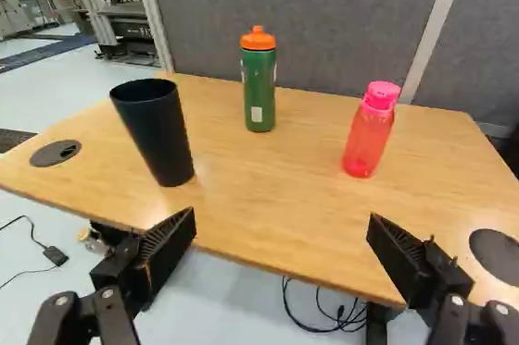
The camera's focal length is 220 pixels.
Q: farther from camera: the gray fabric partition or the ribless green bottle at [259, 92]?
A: The gray fabric partition.
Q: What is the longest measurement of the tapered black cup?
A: Approx. 18.4 centimetres.
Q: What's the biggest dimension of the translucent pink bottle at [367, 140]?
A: Approx. 17.8 centimetres.
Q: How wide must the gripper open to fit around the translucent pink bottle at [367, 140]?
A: Approx. 6.4 centimetres.
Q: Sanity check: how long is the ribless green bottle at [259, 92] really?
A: Approx. 21.8 centimetres.
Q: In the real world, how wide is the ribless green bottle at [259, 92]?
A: Approx. 7.1 centimetres.
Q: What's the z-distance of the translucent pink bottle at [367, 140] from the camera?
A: Approx. 37.7 centimetres.
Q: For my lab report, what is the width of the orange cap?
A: Approx. 6.7 centimetres.
